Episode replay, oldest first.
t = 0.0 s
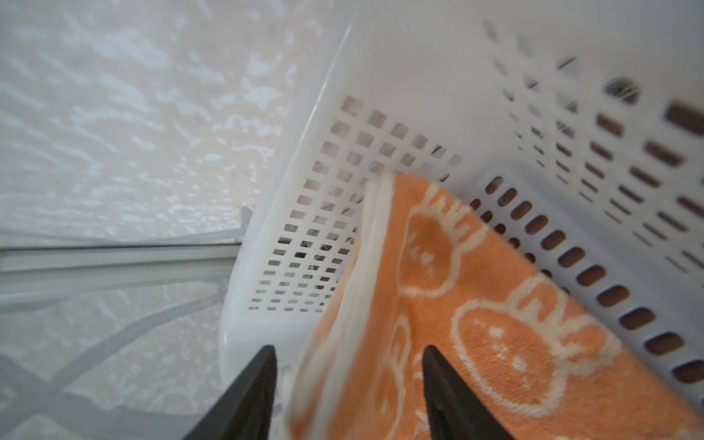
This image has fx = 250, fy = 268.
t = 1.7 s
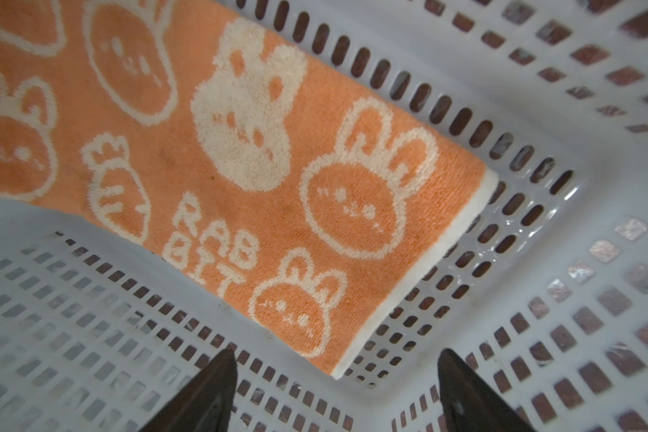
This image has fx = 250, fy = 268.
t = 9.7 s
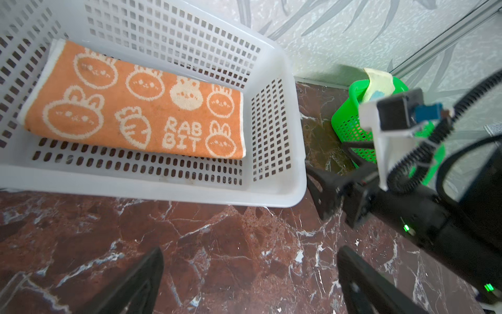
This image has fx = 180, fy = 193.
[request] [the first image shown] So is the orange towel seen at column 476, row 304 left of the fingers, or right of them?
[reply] Right
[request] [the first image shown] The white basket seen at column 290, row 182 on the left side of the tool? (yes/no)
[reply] Yes
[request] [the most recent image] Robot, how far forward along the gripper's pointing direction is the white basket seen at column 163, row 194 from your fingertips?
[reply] 6.1 cm
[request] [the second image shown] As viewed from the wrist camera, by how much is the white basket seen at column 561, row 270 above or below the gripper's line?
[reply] 1.7 cm up
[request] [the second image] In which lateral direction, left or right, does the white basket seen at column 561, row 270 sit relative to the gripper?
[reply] Right
